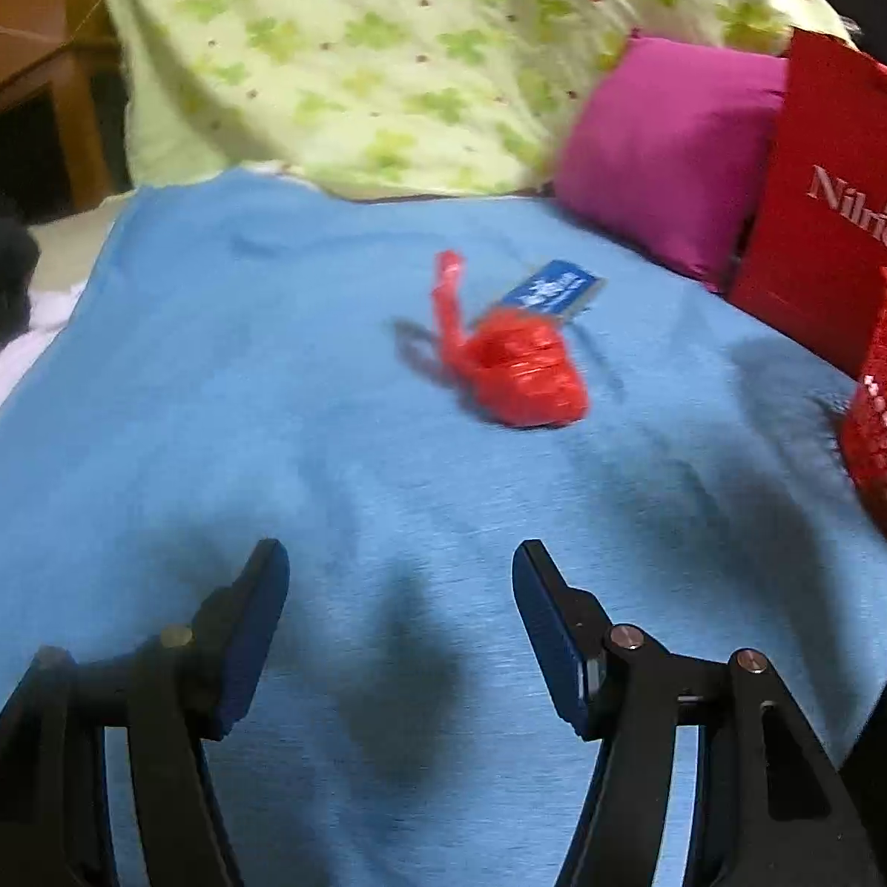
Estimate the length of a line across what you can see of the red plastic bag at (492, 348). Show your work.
True size: about 10.8 cm
Edge pixels: (433, 306), (585, 413)
Size in the image = sqrt((585 - 433)^2 + (413 - 306)^2) = 186 px
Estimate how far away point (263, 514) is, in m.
0.23
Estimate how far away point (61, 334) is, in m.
0.41
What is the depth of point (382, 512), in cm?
22.4
